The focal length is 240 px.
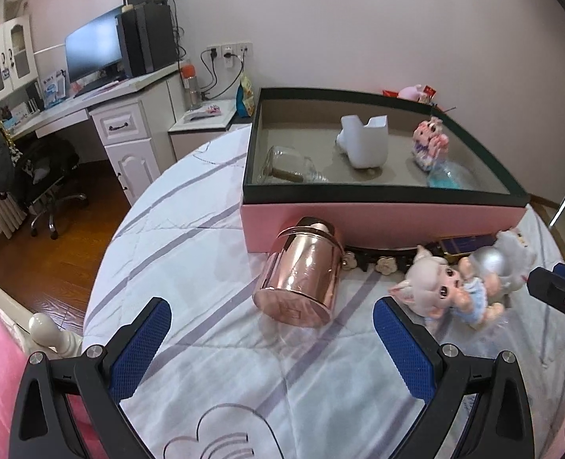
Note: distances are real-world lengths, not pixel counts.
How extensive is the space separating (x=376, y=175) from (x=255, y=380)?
222 millimetres

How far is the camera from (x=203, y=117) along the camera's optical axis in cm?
104.9

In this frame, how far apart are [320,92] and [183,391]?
14.18 inches

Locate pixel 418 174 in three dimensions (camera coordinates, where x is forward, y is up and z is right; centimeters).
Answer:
(24.9, 6.4, 16.0)

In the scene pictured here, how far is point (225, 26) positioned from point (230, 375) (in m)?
1.428

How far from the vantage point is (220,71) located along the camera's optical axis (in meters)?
1.110

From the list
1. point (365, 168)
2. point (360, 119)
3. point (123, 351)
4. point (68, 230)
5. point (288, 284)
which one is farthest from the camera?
point (68, 230)

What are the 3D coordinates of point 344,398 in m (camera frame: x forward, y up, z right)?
(0.106, -0.091, 0.035)

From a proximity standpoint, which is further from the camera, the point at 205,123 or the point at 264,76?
the point at 264,76

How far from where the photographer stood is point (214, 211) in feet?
0.671

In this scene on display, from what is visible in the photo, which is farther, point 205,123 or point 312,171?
point 205,123

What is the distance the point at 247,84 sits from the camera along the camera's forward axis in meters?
1.062

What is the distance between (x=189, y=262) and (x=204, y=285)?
0.024 metres

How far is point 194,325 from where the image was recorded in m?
0.134

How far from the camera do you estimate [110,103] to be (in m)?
0.730

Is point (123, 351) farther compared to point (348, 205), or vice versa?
point (348, 205)

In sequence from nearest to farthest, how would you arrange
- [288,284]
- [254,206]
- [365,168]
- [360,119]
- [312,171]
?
[288,284], [254,206], [312,171], [365,168], [360,119]

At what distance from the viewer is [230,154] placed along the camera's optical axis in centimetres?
27.4

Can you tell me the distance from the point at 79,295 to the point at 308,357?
1.263 m

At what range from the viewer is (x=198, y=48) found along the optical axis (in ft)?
3.317

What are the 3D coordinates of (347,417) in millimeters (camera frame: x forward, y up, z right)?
(97, -100, 36)

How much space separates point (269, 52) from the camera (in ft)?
3.415

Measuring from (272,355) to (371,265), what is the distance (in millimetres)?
94
